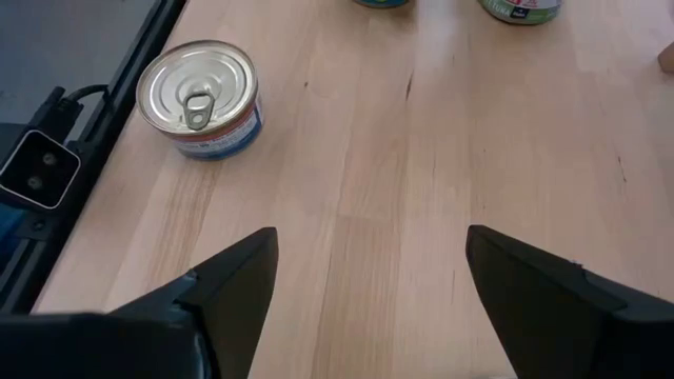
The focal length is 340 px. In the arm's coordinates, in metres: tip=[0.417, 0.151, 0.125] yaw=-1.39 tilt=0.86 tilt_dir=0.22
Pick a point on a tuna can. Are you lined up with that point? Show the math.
Tuna can: at (197, 94)
Spot straight below the gripper: (358, 312)
Error right in the picture ≈ -0.113 m
Error up in the picture ≈ 0.139 m
Picture right, in the arm's axes = (cos(yaw), sin(yaw)) = (cos(-1.39), sin(-1.39)) = (0.180, -0.984)
Picture up, in the arm's axes = (-sin(yaw), cos(yaw)) = (0.984, 0.180)
Move = error right × picture right + error up × picture up = -0.113 × (0.180, -0.984) + 0.139 × (0.984, 0.180) = (0.116, 0.136) m
Goal = tip + move = (0.417, 0.151) + (0.116, 0.136) = (0.533, 0.287) m
Length of the move = √(0.116² + 0.136²) = 0.179 m
Lined up (within 0.02 m)? 0.179 ≥ 0.02, so no
